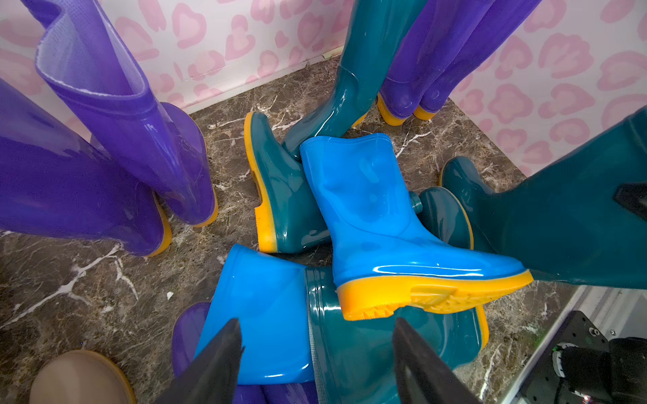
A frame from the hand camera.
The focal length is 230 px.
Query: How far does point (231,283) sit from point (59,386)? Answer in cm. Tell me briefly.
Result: They're about 21.3 centimeters apart.
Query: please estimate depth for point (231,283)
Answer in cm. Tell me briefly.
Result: I'd say 29.8 centimeters.
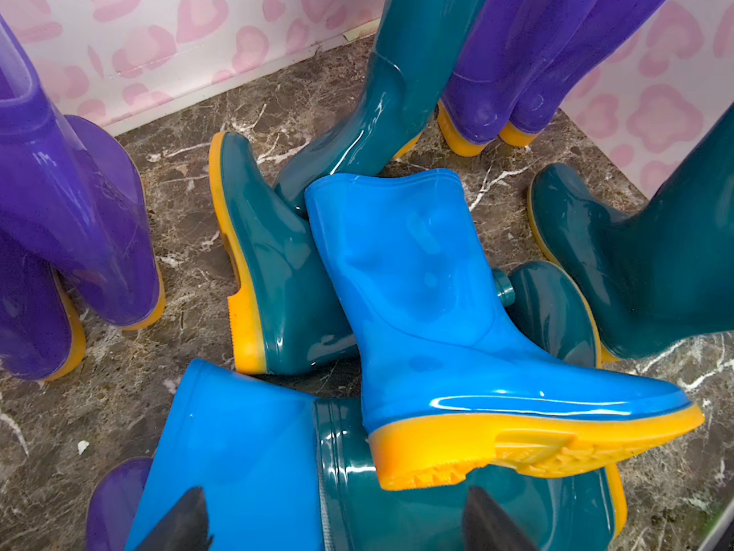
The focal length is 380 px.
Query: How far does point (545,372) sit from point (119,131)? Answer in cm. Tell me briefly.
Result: They're about 50.7 centimeters apart.
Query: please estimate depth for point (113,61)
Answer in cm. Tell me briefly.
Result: I'd say 41.7 centimeters.
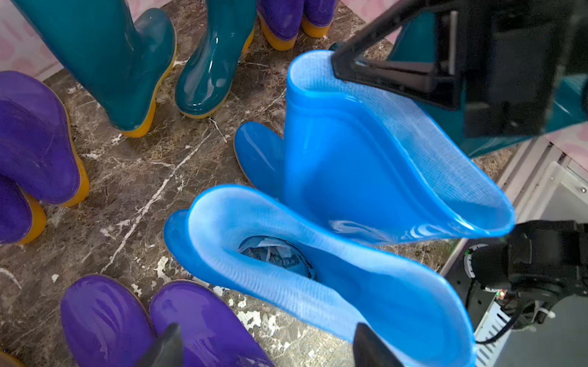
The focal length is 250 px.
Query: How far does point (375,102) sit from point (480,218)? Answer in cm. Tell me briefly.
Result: They're about 9.6 centimeters apart.
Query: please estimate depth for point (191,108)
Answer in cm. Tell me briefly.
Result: I'd say 40.5 centimeters.
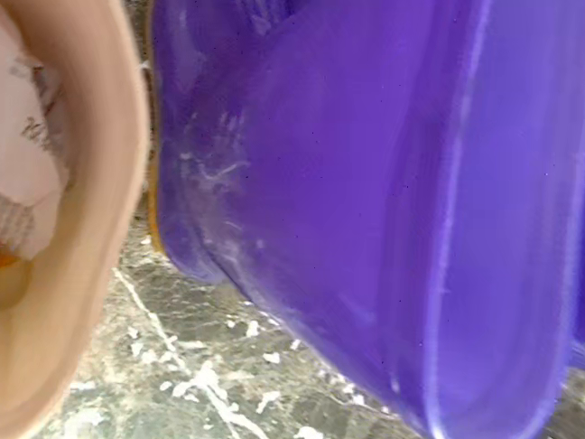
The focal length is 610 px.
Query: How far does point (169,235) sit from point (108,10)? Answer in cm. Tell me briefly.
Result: They're about 25.3 centimeters apart.
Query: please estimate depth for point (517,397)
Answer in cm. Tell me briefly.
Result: I'd say 18.9 centimeters.
